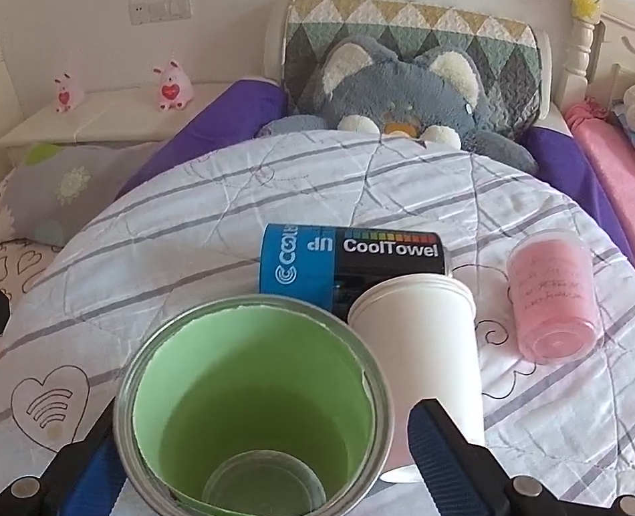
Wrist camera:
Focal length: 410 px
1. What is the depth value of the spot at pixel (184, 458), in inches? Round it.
4 in
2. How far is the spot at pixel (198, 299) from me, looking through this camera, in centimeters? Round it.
28 cm
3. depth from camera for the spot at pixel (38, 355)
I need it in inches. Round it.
9 in
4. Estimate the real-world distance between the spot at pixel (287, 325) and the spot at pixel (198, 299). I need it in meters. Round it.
0.19 m
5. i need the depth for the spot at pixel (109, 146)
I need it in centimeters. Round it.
111 cm
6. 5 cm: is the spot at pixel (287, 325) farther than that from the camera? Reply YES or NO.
YES
